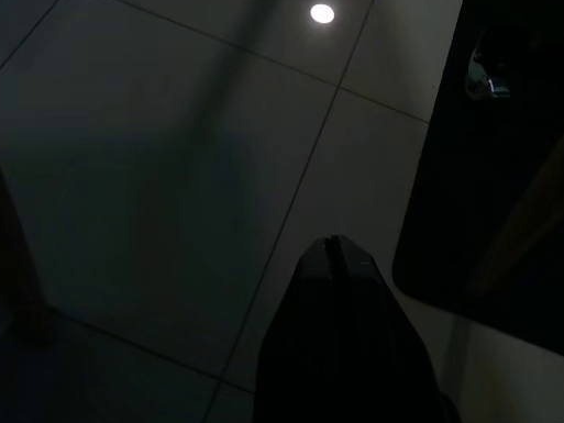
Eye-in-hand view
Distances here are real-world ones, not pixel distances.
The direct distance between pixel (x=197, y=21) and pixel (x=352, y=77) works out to 13.2 in.
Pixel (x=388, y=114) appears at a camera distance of 34.1 in.
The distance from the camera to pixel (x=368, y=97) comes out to 34.4 in.
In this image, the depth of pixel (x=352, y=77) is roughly 34.9 in.
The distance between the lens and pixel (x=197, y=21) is 34.9 in.
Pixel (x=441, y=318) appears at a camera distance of 29.0 in.
